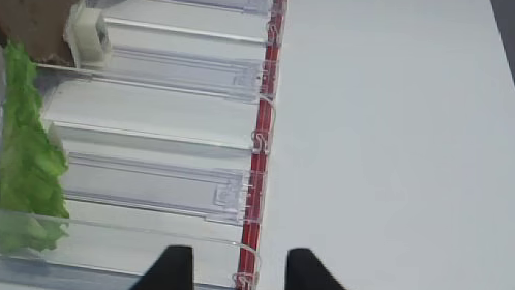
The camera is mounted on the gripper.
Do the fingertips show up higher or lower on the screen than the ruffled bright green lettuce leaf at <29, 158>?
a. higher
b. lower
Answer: b
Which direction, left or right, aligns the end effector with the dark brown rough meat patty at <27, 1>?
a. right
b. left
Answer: b
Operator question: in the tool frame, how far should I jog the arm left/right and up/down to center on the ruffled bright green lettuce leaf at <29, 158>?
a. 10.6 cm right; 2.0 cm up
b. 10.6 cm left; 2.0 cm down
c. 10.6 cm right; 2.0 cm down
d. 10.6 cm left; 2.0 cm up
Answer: b
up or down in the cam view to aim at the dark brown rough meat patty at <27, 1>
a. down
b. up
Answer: b
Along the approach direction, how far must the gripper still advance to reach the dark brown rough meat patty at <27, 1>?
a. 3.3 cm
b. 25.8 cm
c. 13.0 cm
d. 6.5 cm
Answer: b
